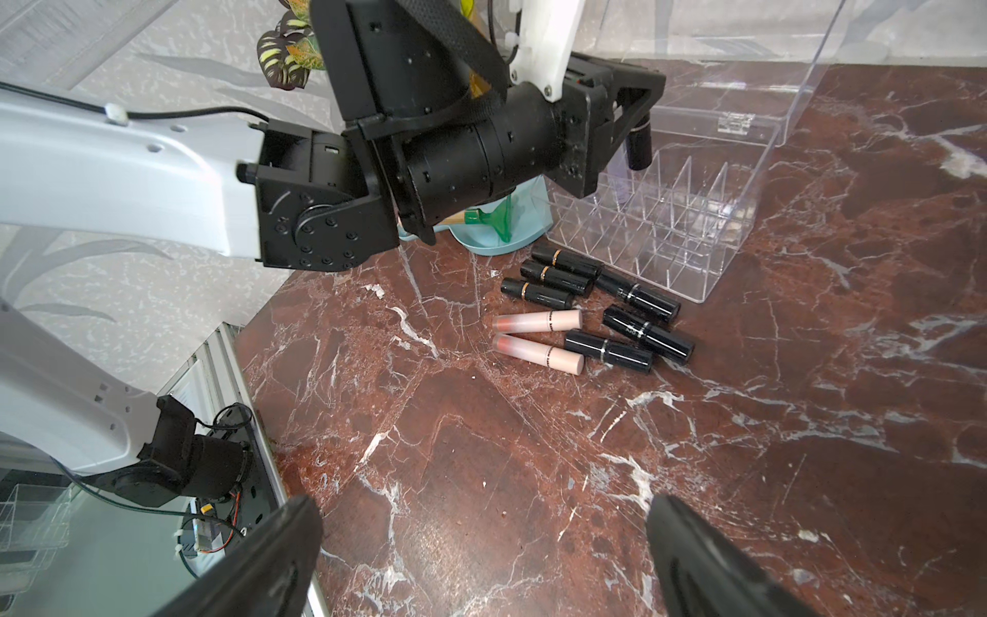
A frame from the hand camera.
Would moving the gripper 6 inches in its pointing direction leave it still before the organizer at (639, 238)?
yes

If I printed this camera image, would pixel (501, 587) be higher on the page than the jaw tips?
No.

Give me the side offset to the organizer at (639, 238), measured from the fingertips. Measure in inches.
Something like 6.3 inches to the right.

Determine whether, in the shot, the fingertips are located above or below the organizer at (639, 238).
The fingertips appear below the organizer at (639, 238) in the shot.

